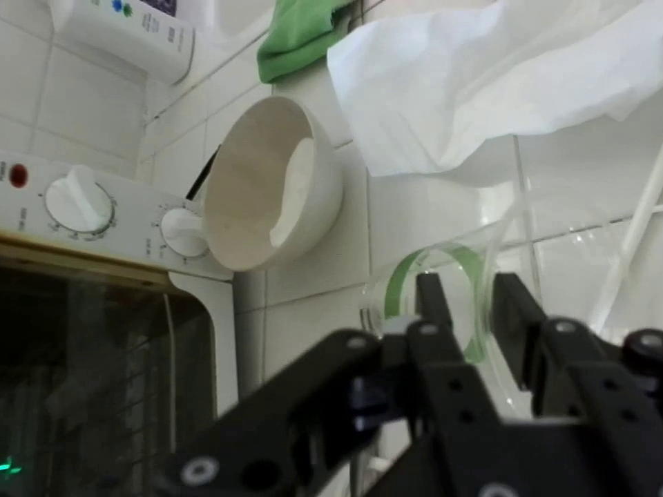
> Which one is less deep in the scene, the spot at pixel x=250, y=228 or the spot at pixel x=497, y=295?
the spot at pixel x=497, y=295
> Which is at less depth: the spot at pixel x=552, y=161 or the spot at pixel x=647, y=400?
the spot at pixel x=647, y=400
> Give me the depth of the spot at pixel x=337, y=309.
35.5 centimetres
> Please tell me the depth of the spot at pixel x=574, y=362 as seen from the camera.
10.2 centimetres
> Compute the depth of the spot at pixel x=206, y=455 in camera coordinates.
8.7 centimetres
